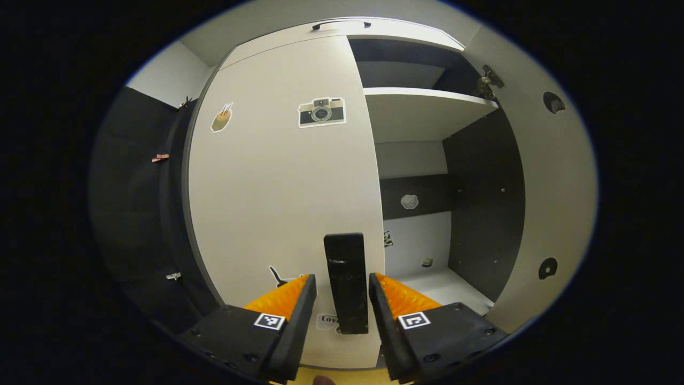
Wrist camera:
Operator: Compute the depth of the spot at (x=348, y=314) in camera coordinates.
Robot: ~12.5 centimeters.
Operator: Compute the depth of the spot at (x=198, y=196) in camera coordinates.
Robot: ~17.2 centimeters.
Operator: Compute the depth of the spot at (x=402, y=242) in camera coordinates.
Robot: ~46.7 centimeters.
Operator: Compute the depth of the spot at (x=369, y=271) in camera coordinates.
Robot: ~15.7 centimeters.
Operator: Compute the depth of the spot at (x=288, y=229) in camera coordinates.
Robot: ~16.3 centimeters.
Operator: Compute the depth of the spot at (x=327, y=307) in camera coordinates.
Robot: ~16.3 centimeters.
